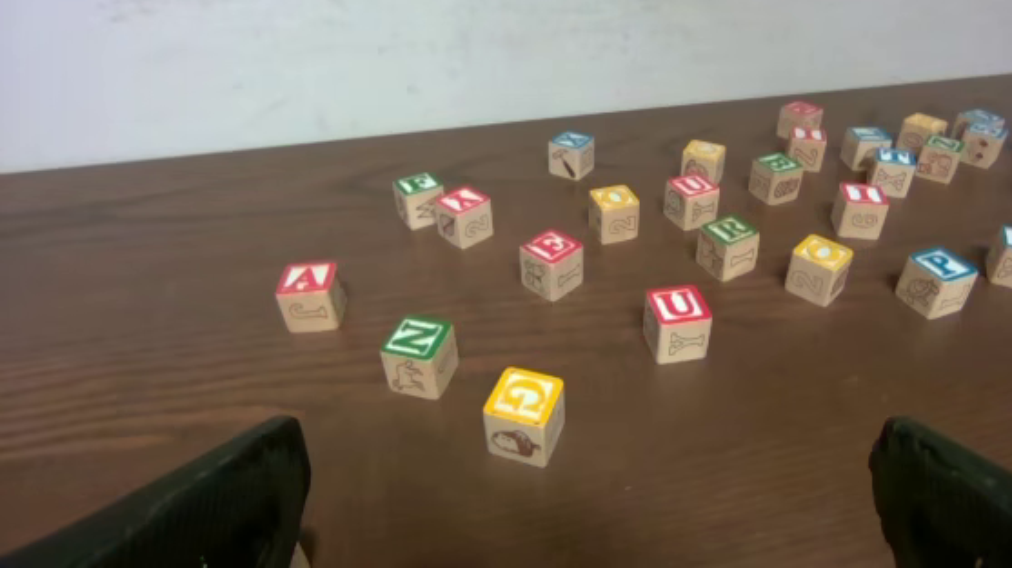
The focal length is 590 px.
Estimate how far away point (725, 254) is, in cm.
38.6
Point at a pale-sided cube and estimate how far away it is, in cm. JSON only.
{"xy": [527, 401], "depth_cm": 27.2}
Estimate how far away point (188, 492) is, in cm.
6.8
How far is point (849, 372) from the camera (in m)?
0.329
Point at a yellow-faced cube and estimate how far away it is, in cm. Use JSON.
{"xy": [822, 258], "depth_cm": 36.6}
